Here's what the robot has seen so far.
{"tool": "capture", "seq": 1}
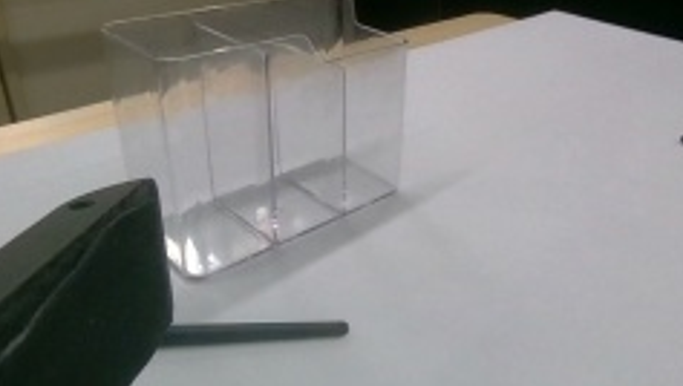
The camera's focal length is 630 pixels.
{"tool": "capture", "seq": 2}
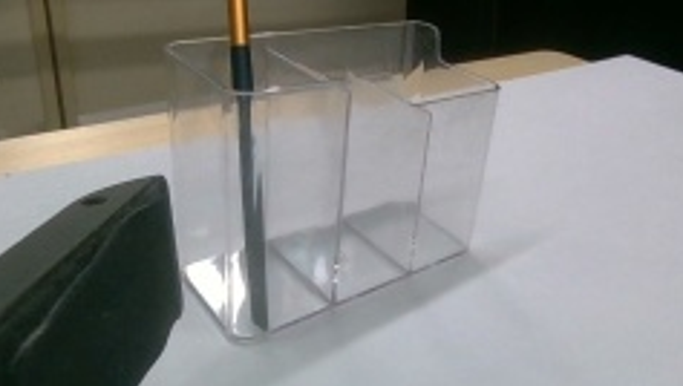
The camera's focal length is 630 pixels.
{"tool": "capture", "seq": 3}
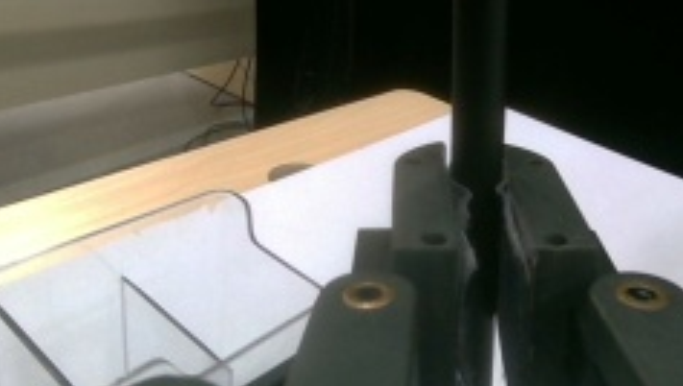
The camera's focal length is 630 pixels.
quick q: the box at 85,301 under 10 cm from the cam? no
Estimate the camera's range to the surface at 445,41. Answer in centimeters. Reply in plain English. That's 143.3 cm.
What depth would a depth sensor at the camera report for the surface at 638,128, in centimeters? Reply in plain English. It's about 116.6 cm away.
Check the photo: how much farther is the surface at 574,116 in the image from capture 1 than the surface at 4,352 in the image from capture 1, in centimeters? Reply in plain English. It's 37.9 cm farther away.
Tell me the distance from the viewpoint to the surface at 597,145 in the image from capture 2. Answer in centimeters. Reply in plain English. Somewhere near 43.4 cm.
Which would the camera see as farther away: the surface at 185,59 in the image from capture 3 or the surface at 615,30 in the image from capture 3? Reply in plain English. The surface at 185,59 in the image from capture 3.
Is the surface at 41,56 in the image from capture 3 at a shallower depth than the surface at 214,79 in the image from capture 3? yes
